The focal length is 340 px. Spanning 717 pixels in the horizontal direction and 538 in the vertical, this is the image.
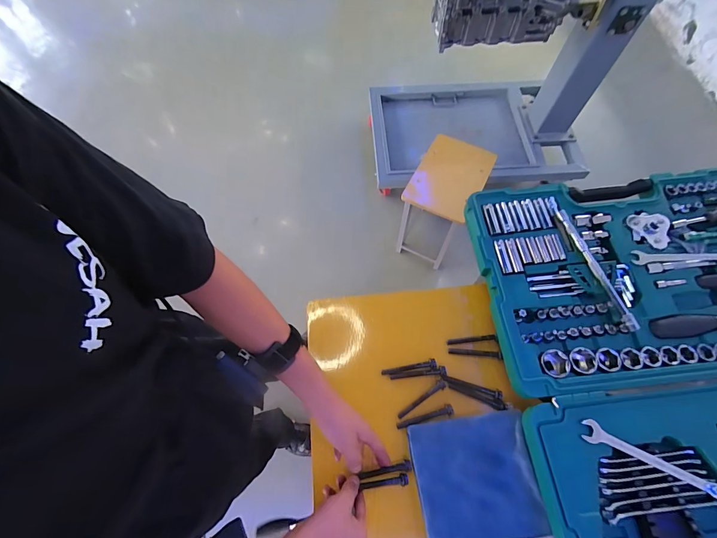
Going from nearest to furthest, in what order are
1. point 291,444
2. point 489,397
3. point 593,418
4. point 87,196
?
point 87,196
point 593,418
point 489,397
point 291,444

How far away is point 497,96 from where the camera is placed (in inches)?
65.56

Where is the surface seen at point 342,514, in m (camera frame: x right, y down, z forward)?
(-0.020, 0.311, 0.433)

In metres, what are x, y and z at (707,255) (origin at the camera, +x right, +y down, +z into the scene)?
(0.598, -0.023, 0.586)

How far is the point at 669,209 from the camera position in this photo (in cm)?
62.9

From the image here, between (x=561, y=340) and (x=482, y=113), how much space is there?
1432 mm

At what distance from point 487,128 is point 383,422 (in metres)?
1.549

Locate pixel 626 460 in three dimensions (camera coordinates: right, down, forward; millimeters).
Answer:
(370, 265, 473)

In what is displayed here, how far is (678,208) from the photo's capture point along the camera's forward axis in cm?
63.2

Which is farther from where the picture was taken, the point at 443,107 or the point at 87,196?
the point at 443,107

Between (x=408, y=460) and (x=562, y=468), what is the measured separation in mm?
210

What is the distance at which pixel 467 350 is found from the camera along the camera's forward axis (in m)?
0.598

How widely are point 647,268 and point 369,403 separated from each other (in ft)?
1.712

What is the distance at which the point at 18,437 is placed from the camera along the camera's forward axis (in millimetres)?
231

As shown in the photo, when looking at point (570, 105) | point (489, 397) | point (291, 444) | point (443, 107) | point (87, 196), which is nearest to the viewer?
point (87, 196)

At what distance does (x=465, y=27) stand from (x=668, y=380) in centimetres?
120.2

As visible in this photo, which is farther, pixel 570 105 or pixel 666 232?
pixel 570 105

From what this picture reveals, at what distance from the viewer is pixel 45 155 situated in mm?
219

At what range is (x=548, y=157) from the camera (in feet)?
5.323

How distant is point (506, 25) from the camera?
1.165 m

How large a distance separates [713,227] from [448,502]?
0.663m

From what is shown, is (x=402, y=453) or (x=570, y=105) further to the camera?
(x=570, y=105)

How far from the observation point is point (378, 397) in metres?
0.573
